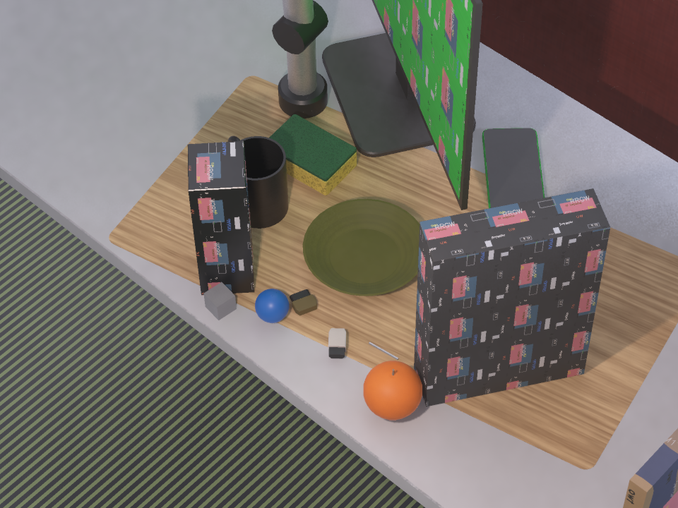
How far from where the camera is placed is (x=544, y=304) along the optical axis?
6.305ft

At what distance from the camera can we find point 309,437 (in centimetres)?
272.8

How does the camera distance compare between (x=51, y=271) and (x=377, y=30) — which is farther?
(x=51, y=271)

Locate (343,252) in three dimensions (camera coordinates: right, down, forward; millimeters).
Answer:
(6, -1, 2175)

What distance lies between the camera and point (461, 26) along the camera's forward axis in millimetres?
1929

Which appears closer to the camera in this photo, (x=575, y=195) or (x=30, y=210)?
(x=575, y=195)

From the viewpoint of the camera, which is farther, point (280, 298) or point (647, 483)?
point (280, 298)

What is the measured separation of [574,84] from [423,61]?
0.460 metres

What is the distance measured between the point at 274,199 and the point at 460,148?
0.264m

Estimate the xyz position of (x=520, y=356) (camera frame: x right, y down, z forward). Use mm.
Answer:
(214, 121, 1994)

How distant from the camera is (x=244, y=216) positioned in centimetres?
202.3

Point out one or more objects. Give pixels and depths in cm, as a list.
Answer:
- mug [265,180]: 213.6 cm
- monitor [413,82]: 222.8 cm

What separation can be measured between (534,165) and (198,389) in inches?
31.48

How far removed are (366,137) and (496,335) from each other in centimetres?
44.9

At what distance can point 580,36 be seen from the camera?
245.9 centimetres

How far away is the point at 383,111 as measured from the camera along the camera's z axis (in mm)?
2321

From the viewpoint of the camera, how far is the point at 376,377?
1987mm

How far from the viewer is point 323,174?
7.275 feet
